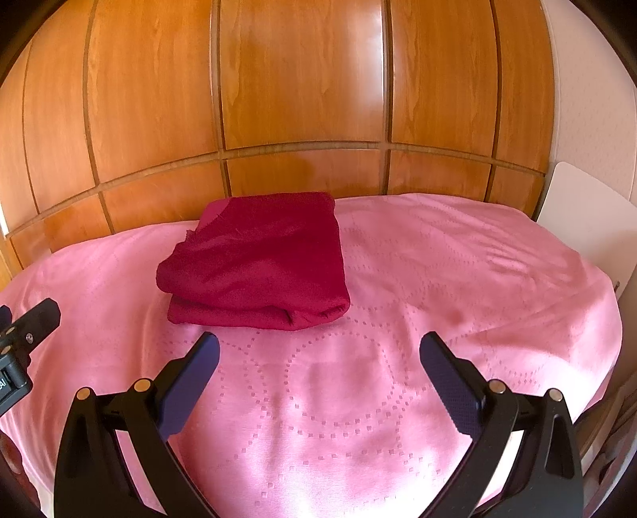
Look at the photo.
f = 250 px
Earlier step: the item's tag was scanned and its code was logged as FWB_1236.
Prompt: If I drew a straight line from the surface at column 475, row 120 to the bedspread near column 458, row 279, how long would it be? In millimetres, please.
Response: 544

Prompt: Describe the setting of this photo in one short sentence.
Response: It shows a bed with a pink satiny cover in front of a wooden panelled headboard.

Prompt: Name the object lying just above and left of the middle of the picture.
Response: A folded dark red cloth

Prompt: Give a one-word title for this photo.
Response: Bedroom

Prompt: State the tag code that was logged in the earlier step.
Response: The logged tag code was FWB_1236.

